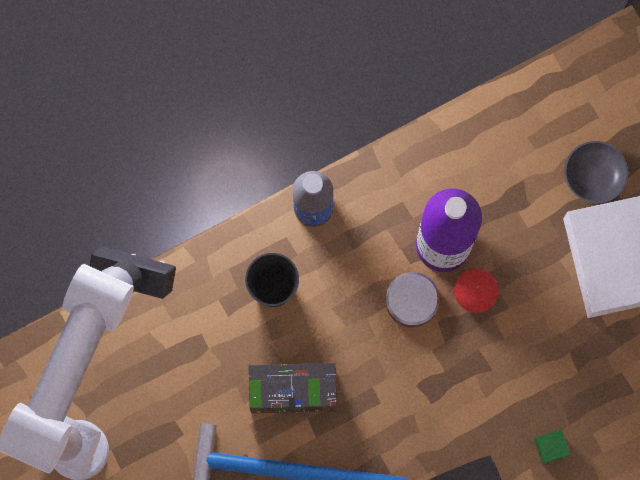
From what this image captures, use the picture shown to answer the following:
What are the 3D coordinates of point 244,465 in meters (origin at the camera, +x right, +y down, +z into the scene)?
(-0.118, 0.352, 3.118)

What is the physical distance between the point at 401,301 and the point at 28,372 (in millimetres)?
602

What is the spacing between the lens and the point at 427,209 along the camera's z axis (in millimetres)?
2971

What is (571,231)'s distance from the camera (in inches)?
124.40

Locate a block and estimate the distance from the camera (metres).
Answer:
(552, 446), 3.106 metres

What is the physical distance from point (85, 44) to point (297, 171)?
52.5 cm

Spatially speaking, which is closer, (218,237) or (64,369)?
(64,369)

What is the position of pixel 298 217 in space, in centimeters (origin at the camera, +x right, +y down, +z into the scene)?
(-3.4, -3.6, 319.1)

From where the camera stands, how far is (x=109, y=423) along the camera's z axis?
3155 millimetres

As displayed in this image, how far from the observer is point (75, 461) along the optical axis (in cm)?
296.7

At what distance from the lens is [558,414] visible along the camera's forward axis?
3157 mm

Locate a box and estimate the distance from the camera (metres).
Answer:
(292,388), 3.085 metres

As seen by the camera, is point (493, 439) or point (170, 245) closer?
point (493, 439)

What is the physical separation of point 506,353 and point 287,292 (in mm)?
362

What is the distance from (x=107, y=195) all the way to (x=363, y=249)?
1086 millimetres

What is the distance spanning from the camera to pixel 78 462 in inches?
116.81

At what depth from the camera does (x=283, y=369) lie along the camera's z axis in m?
3.091

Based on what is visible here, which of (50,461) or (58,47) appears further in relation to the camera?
(58,47)

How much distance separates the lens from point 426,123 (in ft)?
10.638
